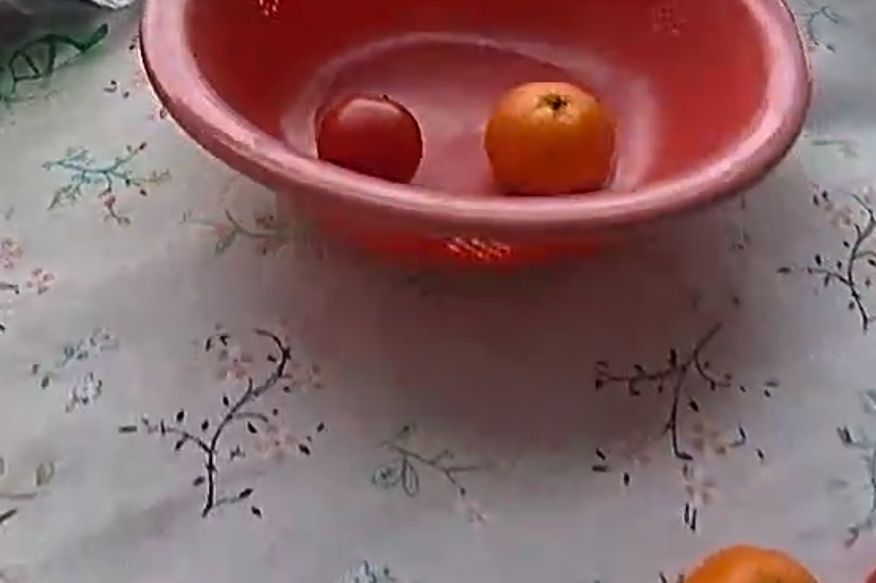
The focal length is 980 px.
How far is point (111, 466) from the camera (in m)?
0.235
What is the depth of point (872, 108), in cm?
35.2
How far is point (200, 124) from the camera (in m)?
0.224
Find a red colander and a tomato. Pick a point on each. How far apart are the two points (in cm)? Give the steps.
Red colander: pixel (266, 56), depth ≈ 29.9 cm
Tomato: pixel (369, 133), depth ≈ 27.4 cm
Difference across the image ≈ 5.3 cm
Depth difference = 29.9 - 27.4 = 2.5 cm
Distance = √(difference across the image² + depth difference²) = √(5.3² + 2.5²) = 5.9 cm
